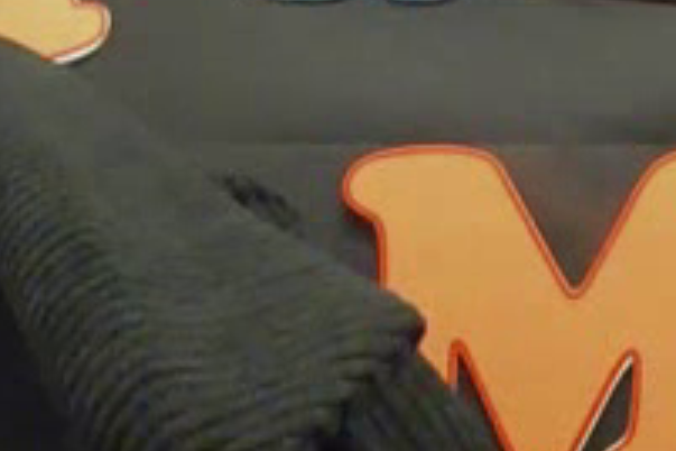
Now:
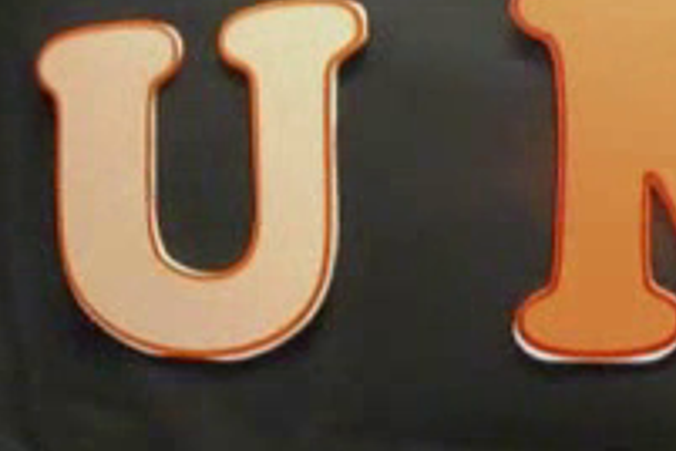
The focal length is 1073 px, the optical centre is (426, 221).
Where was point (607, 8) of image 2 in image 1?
[426, 193]
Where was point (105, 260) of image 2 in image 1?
out of view
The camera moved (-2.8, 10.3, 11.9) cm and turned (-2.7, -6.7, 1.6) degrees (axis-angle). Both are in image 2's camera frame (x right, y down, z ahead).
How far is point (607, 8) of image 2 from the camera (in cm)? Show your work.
Same point in image 1: (426, 193)
Lens distortion: too large to triangulate
Depth by eye ≈ 75.5 cm
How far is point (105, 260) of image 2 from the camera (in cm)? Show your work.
Same point in image 1: out of view, so can't triangulate
Depth by eye ≈ 91.2 cm
